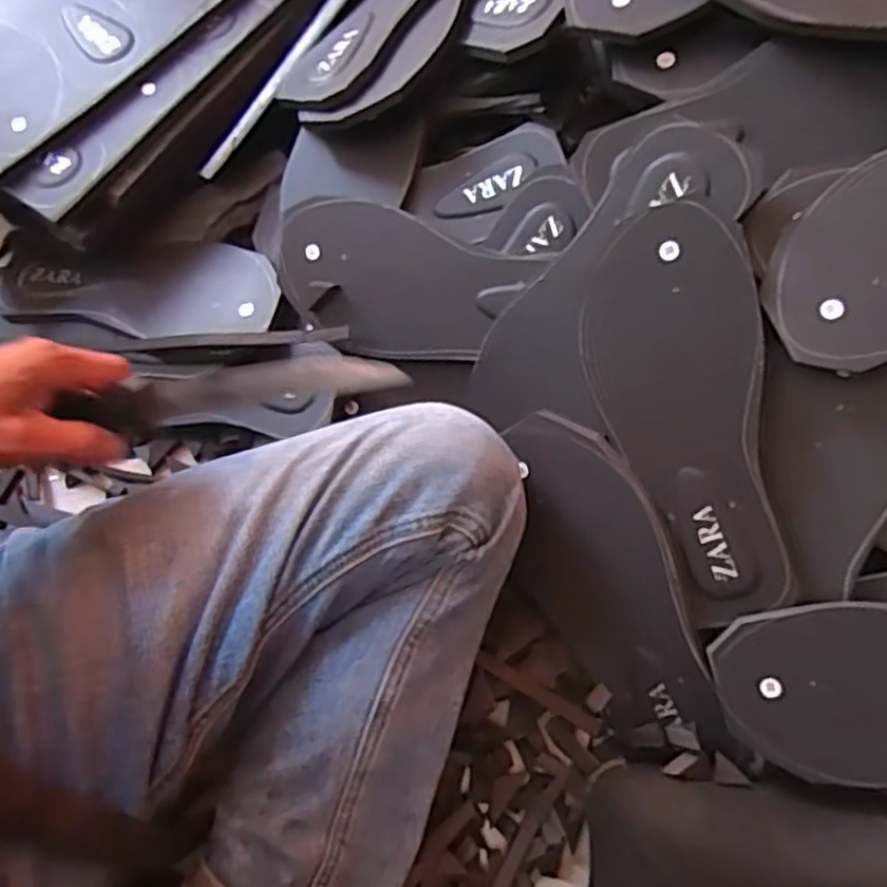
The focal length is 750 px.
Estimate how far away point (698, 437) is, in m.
0.443
